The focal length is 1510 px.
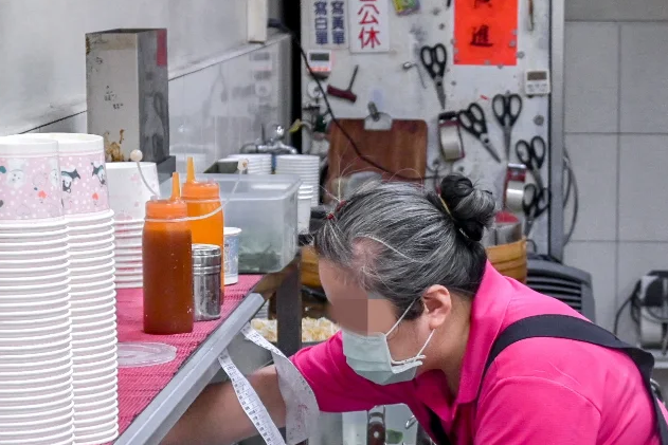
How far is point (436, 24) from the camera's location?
5843 millimetres

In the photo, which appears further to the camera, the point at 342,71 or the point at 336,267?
the point at 342,71

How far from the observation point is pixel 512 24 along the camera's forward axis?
228 inches

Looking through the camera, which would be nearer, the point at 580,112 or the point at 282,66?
the point at 282,66

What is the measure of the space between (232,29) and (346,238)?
266 centimetres

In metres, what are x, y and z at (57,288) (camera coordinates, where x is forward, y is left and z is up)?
(1.36, 0.24, -0.06)

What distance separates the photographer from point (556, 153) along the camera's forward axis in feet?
19.1

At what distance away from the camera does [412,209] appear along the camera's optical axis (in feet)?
6.80

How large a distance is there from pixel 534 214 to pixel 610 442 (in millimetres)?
3867

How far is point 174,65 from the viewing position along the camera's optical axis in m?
3.66

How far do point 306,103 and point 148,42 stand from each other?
3.42m

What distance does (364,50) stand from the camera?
5915 millimetres

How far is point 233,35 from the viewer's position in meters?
4.66

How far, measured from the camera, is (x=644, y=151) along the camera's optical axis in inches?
268

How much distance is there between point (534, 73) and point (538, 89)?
6 centimetres

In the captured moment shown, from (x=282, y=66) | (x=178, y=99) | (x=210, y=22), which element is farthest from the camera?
(x=282, y=66)

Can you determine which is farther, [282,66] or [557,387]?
[282,66]

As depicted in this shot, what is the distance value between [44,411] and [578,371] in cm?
86

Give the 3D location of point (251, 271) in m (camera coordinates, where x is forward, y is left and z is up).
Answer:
(2.63, 0.14, -0.08)

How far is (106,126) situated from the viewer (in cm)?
252

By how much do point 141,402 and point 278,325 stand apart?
1487 mm

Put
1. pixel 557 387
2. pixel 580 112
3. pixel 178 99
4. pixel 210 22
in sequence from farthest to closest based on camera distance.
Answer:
pixel 580 112 → pixel 210 22 → pixel 178 99 → pixel 557 387

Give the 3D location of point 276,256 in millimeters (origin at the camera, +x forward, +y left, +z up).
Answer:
(2631, 98, -59)
